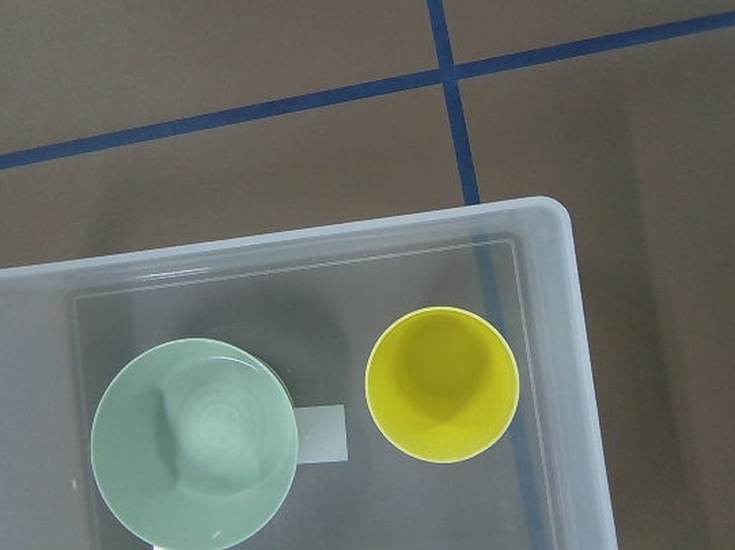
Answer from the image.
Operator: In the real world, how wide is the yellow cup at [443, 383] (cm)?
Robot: Best guess: 8 centimetres.
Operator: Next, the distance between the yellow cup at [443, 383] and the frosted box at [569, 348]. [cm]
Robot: Straight line: 10 centimetres.
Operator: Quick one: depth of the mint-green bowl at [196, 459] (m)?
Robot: The camera is 0.39 metres from the mint-green bowl at [196, 459].
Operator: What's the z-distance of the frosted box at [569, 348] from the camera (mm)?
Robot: It's roughly 317 millimetres from the lens.
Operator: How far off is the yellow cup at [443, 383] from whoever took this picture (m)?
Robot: Roughly 0.39 metres.
